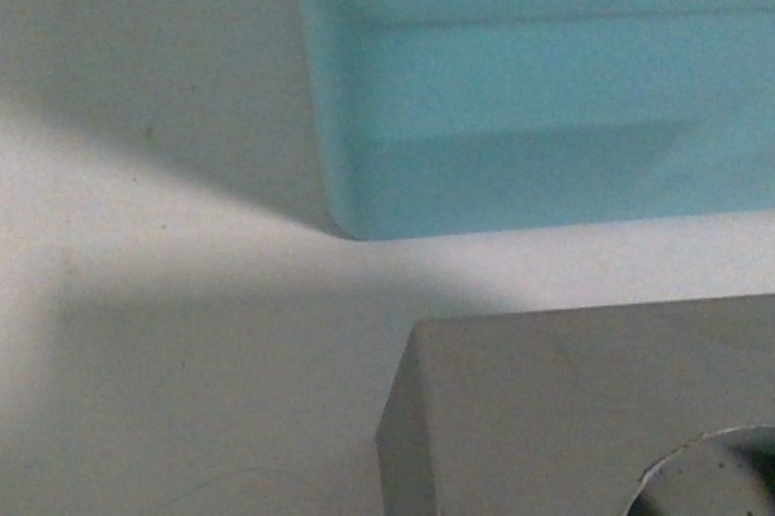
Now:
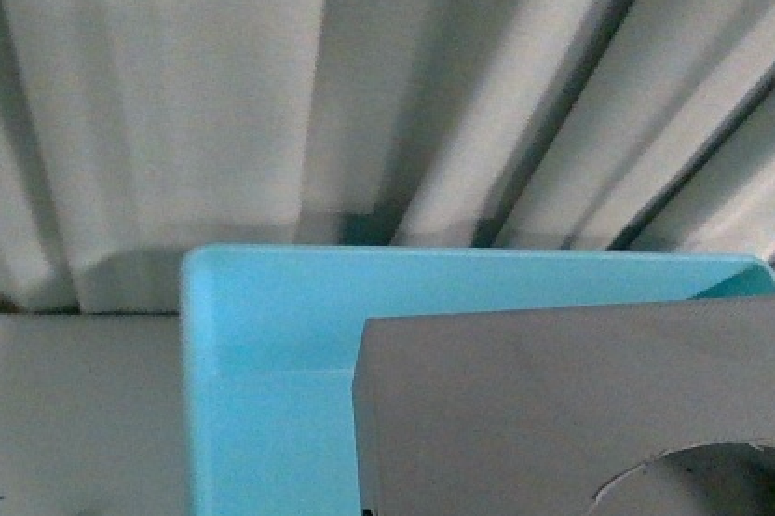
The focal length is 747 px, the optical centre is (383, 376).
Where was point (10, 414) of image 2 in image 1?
out of view
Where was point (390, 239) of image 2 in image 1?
out of view
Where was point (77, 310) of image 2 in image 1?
out of view
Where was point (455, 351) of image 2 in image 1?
moved
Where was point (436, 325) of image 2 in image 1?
moved
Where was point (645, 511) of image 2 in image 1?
moved
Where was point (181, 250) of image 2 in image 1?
out of view
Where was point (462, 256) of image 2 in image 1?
out of view
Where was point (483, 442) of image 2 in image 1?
moved
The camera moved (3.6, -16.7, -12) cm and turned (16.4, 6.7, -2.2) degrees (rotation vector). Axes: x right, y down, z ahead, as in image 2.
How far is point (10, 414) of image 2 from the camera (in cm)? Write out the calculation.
In image 1: out of view, so can't triangulate
Depth ~ 38.5 cm
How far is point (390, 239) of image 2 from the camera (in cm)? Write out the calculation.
In image 1: out of view, so can't triangulate
Depth ~ 40.1 cm
